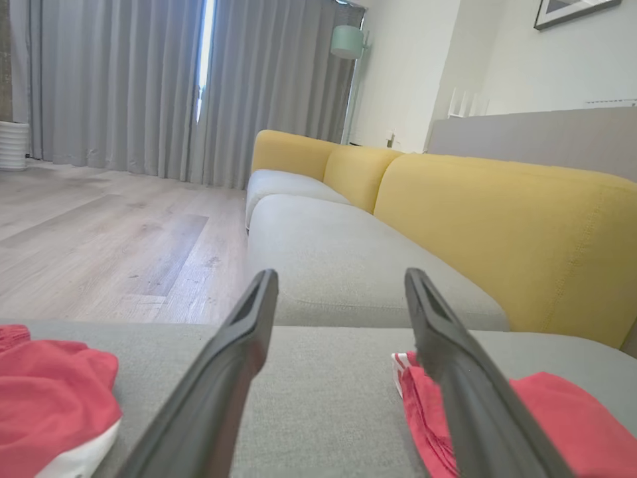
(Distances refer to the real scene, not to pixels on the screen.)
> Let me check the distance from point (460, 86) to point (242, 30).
roughly 2.33 m
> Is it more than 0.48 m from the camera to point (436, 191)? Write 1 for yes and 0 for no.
1
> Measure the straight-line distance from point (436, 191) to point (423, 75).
roughly 1.17 m
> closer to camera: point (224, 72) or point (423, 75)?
point (423, 75)
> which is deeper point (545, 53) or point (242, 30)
point (242, 30)
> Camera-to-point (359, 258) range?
roughly 0.76 m
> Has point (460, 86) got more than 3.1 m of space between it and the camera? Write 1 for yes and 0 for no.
0
